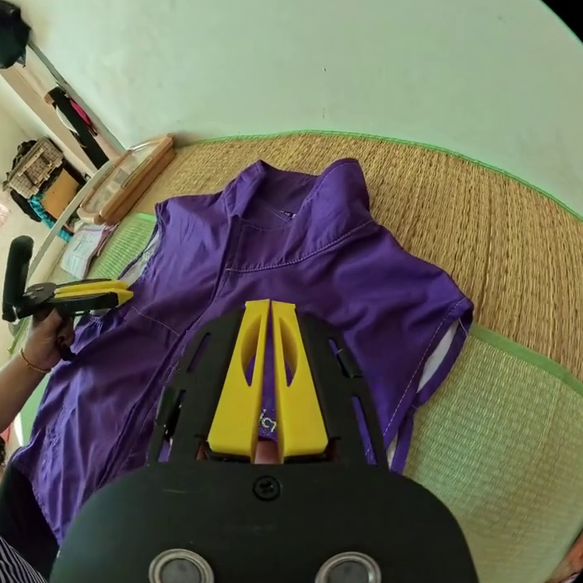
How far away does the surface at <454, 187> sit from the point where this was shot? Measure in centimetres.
around 26 centimetres
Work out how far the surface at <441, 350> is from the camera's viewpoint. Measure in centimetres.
around 18 centimetres
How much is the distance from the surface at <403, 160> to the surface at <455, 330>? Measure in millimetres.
around 268 millimetres
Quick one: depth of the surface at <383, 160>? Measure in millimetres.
around 318 millimetres
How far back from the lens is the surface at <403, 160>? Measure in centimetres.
around 31 centimetres
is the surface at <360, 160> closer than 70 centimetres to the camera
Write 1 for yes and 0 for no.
1
